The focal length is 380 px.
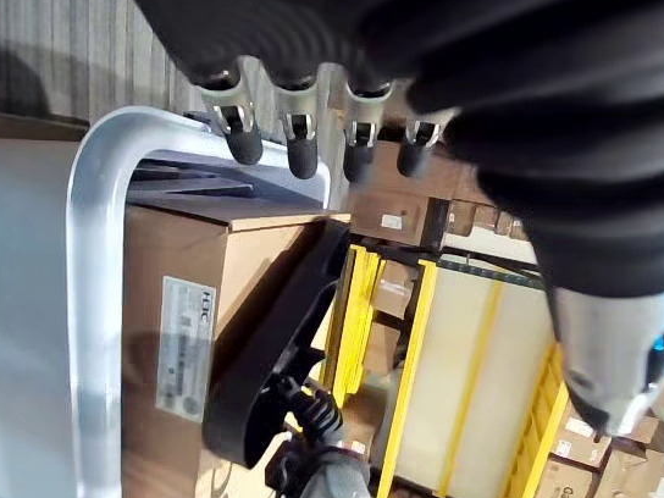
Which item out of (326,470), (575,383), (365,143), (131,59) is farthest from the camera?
(131,59)

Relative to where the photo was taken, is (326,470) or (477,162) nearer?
(477,162)

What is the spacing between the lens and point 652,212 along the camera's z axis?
5.6 cm

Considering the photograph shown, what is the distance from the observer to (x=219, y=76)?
10.8 cm

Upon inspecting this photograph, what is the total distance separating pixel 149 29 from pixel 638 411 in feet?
2.877

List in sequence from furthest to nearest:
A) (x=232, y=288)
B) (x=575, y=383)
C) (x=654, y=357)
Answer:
(x=232, y=288), (x=575, y=383), (x=654, y=357)

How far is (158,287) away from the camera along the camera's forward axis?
29.1cm

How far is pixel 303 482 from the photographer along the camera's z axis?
1.302ft

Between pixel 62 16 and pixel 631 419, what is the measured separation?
78.6cm

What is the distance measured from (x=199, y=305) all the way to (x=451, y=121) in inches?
10.10

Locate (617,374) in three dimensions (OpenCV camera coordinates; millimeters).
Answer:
(68, 30, 87)

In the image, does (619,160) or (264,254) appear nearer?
(619,160)

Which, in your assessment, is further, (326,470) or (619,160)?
(326,470)

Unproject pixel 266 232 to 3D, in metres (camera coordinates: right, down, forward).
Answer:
(-0.056, -0.014, 0.329)

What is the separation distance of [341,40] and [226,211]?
0.252 metres

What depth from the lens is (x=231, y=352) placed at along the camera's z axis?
1.045ft

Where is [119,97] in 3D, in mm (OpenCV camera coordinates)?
(-377, -269, 710)

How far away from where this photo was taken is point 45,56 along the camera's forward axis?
58.6 centimetres

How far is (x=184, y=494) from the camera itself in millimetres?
321

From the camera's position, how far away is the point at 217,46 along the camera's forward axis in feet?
0.286

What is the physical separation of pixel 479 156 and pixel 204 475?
1.178 ft

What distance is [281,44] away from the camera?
8.0 centimetres

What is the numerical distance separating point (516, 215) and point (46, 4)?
735 mm
